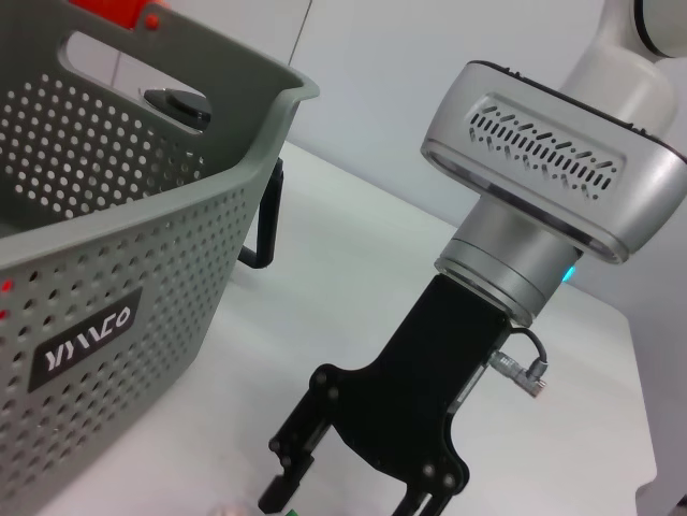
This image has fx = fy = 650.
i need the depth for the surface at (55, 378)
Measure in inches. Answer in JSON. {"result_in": 9.3}
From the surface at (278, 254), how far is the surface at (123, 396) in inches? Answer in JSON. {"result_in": 12.7}
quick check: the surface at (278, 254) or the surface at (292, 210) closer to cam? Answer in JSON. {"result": "surface at (278, 254)"}
